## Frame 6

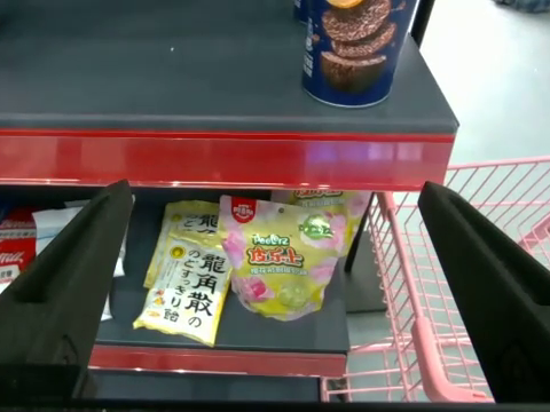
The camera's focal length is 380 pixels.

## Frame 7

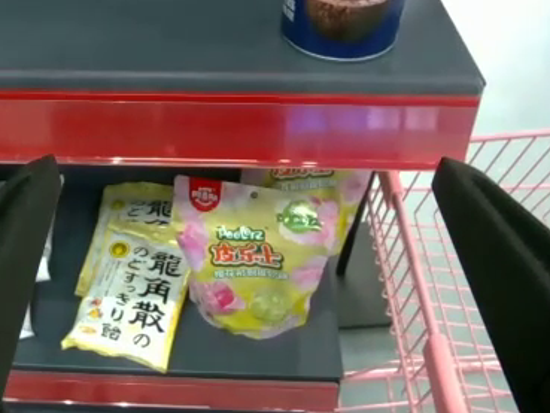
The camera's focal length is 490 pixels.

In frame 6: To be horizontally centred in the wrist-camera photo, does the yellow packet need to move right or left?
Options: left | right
right

